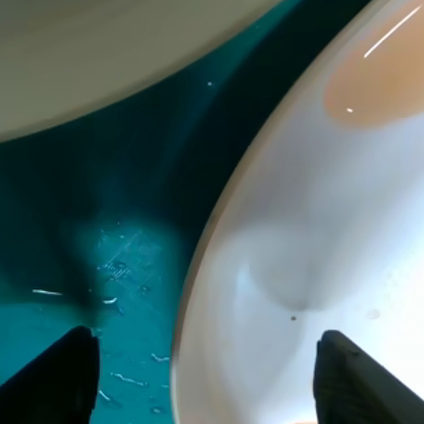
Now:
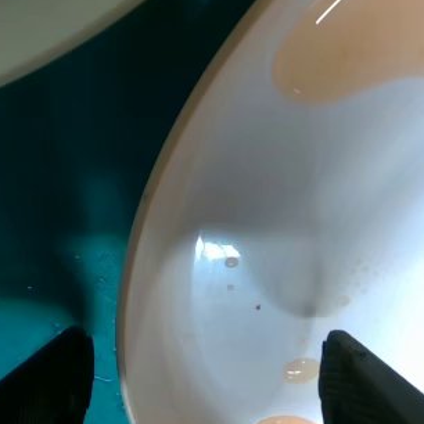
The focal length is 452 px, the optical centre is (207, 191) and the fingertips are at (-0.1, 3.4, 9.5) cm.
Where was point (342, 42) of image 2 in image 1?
[388, 72]
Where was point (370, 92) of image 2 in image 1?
[416, 118]
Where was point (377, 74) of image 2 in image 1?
[423, 100]
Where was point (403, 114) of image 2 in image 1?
out of view
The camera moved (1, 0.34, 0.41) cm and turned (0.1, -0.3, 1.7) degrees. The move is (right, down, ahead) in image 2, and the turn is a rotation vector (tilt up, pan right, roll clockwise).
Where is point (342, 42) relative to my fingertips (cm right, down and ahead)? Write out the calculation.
In image 1: (388, 72)
Lens distortion: small
Corrected for the turn = (388, 72) rotated by (-0.1, 0.3, -1.7) degrees = (387, 67)
Parallax in x = 387 − 342 = 45 px
Pixels from centre = 387 − 207 = 180 px
Depth = (focal length × move right − pixels from centre × move ahead) / parallax = (452 × 1 − 180 × 0.41) / 45 = (452 − 73.8) / 45 = 378.2 / 45 = 8.4 cm
Right of the camera = (x − centre x) × depth / focal length = (342 − 207) × 8.4 / 452 = 2.5 cm
Down from the camera = (y − centre y) × depth / focal length = (42 − 191) × 8.4 / 452 = -2.8 cm
From the fingertips = (right, down, depth) − fingertips = (2.5, -2.8, 8.4) − (-0.1, 3.4, 9.5) = (2.6, -6.2, -1.1) cm
Is that point where the fingertips would close? no
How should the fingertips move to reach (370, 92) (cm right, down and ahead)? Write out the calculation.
In image 1: (416, 118)
Lens distortion: small
Corrected for the turn = (416, 118) rotated by (-0.1, 0.3, -1.7) degrees = (417, 112)
Parallax in x = 417 − 370 = 47 px
Pixels from centre = 417 − 207 = 210 px
Depth = (focal length × move right − pixels from centre × move ahead) / parallax = (452 × 1 − 210 × 0.41) / 47 = (452 − 86.1) / 47 = 365.9 / 47 = 7.8 cm
Right of the camera = (x − centre x) × depth / focal length = (370 − 207) × 7.8 / 452 = 2.8 cm
Down from the camera = (y − centre y) × depth / focal length = (92 − 191) × 7.8 / 452 = -1.7 cm
From the fingertips = (right, down, depth) − fingertips = (2.8, -1.7, 7.8) − (-0.1, 3.4, 9.5) = (2.9, -5.1, -1.7) cm
Is that point where the fingertips would close? no
